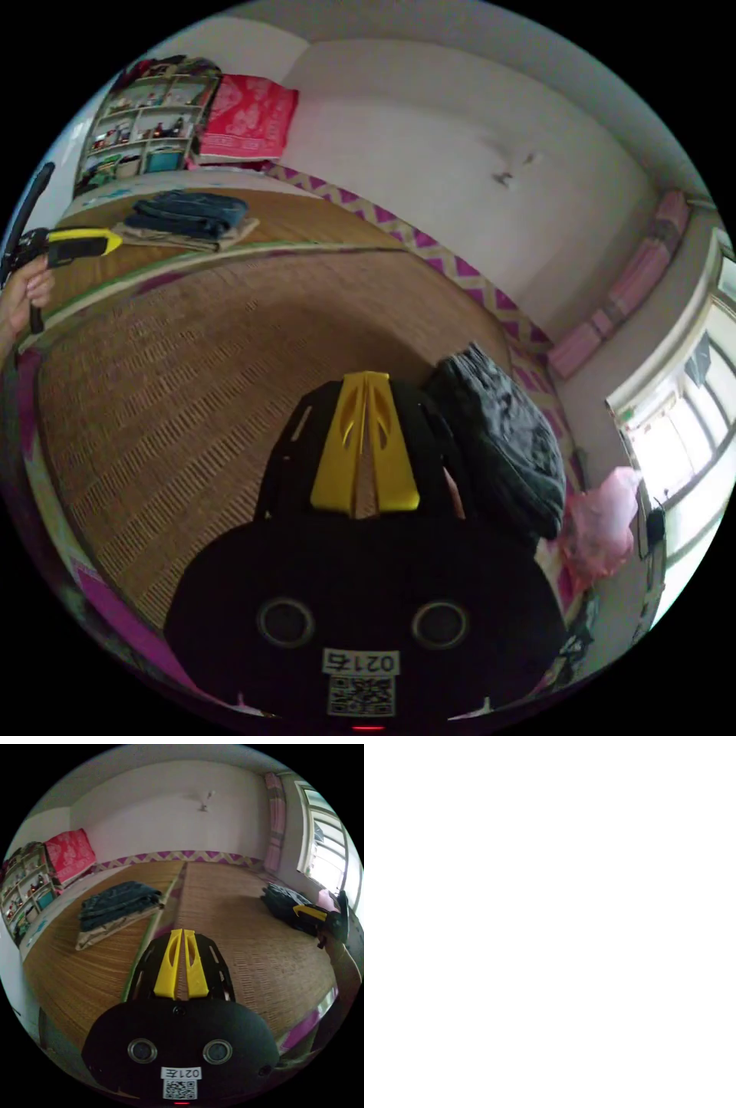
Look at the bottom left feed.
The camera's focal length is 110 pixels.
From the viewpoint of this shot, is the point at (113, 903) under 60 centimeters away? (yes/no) Yes
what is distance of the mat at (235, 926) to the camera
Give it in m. Approximately 0.480 meters
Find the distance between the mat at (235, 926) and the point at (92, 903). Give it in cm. Approximately 74.0 centimeters
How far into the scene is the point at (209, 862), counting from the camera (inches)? Approximately 69.0 inches
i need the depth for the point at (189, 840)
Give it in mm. Approximately 1567 millimeters
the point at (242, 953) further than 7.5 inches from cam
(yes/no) Yes
